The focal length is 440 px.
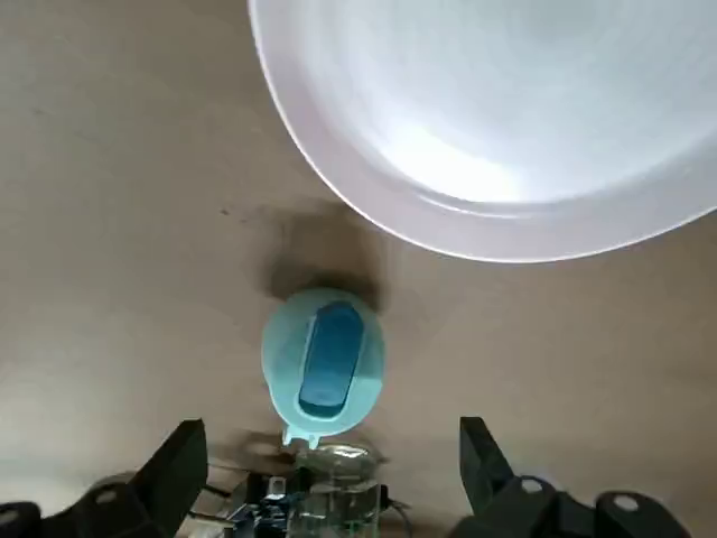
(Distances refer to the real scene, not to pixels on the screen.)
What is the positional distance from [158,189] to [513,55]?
158mm

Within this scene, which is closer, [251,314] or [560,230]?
[560,230]

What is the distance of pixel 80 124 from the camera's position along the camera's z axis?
0.583ft

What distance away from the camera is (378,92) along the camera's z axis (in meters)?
0.15

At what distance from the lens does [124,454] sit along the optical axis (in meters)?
0.45

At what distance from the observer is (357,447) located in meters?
0.40

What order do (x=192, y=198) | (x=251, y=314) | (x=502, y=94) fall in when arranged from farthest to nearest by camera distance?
(x=251, y=314) → (x=192, y=198) → (x=502, y=94)

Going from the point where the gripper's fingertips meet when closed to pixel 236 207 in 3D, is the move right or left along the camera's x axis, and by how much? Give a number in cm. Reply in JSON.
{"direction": "left", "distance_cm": 4.9}

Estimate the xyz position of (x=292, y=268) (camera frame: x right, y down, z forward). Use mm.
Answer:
(-36, -1, 231)

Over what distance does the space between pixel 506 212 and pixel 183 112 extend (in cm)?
14.0

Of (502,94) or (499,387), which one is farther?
(499,387)

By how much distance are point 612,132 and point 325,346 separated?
0.14 metres

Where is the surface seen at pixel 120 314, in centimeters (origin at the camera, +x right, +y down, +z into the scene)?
(-15.1, 2.7, 27.1)

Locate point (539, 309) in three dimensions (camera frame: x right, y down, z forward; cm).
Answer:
(10.0, 2.2, 24.2)

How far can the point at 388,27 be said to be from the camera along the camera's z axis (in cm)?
13.9

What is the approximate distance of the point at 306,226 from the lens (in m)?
0.21

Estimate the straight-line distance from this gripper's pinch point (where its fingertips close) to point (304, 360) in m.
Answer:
0.04

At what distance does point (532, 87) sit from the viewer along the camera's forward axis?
5.96 inches

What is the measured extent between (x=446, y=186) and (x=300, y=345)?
0.09 m

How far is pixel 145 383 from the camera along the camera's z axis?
0.34m

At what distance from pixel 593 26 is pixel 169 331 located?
0.27 m

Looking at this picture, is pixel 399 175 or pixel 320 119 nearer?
pixel 320 119

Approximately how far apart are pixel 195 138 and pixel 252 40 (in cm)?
4.9

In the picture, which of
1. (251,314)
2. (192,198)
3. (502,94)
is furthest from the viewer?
(251,314)

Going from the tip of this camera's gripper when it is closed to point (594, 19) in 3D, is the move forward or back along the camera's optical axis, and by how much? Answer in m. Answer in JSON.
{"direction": "back", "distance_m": 0.020}

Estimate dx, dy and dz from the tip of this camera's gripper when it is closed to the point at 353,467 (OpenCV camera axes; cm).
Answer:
(0.2, 13.4, 25.7)

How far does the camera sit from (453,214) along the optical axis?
187mm
